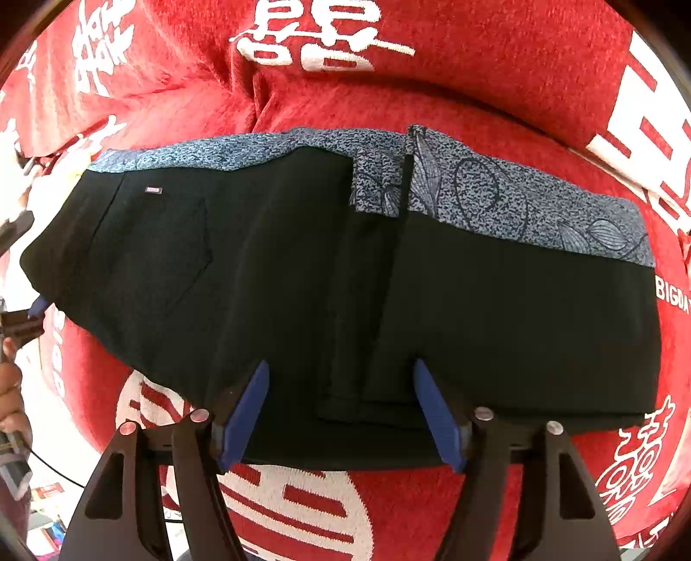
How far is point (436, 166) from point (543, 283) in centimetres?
8.6

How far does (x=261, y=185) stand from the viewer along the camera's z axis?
0.163 metres

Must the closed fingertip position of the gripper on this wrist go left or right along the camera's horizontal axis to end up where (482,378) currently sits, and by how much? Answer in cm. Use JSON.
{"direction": "right", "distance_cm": 6.8}

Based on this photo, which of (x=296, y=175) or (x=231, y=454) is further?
(x=296, y=175)

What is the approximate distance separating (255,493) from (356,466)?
80 millimetres

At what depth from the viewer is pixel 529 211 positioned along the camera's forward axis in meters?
0.115

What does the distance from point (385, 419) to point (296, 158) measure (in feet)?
0.525

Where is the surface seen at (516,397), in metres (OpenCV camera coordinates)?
(0.091, 0.053, 0.106)

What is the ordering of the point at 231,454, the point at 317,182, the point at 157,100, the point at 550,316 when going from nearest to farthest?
the point at 231,454 → the point at 550,316 → the point at 317,182 → the point at 157,100

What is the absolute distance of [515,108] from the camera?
5.95 inches

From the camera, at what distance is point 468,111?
18.2 cm

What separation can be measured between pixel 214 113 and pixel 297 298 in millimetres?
264

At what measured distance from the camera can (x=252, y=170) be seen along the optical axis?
0.552ft

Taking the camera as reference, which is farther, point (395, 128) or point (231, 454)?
point (395, 128)

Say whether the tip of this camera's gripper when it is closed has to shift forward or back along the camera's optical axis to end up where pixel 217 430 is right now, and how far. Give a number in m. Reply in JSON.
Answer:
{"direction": "back", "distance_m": 0.062}

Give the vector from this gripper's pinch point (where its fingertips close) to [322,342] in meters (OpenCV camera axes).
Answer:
(-0.009, -0.012, 0.002)

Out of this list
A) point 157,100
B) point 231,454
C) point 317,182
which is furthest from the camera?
point 157,100

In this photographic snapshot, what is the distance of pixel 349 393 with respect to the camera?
0.400ft

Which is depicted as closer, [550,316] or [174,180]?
[550,316]

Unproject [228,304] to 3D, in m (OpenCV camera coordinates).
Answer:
(-0.068, 0.007, 0.153)

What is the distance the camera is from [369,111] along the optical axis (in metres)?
0.197

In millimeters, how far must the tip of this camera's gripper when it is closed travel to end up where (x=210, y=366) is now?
81

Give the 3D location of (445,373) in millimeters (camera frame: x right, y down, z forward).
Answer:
(50, 38, 114)

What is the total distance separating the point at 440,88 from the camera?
17.4cm

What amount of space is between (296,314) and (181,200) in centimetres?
13.9

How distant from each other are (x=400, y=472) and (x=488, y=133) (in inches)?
10.44

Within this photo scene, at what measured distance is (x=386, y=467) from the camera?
0.374 ft
